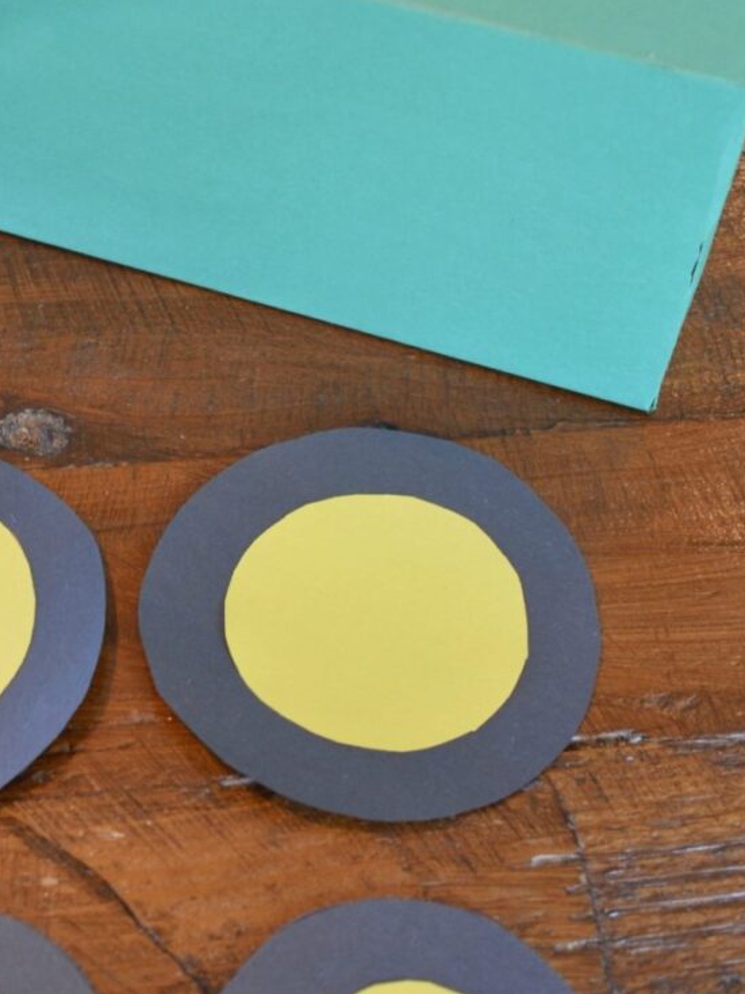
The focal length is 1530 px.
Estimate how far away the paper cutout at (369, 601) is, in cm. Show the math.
Edge pixels: (138, 624), (600, 624)
Actual span ≈ 14.0 cm
Span in the image = 600 - 138 = 462 px
Depth = focal length · actual span / span in the image = 1530 · 14.0 / 462 = 46.4 cm
